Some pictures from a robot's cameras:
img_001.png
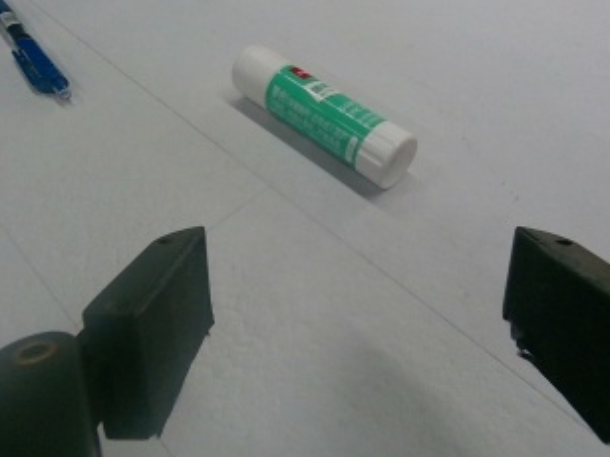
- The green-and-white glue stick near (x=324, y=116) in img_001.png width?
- 2.5cm
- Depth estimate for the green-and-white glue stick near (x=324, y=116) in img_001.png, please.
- 18.6cm
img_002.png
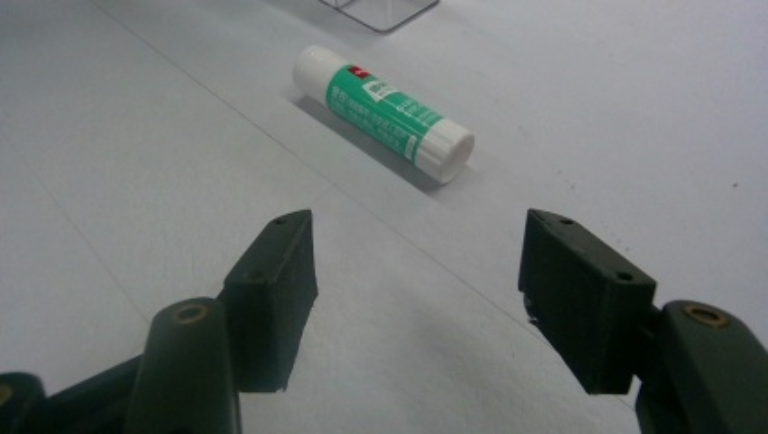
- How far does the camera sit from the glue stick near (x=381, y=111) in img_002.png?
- 17.5cm
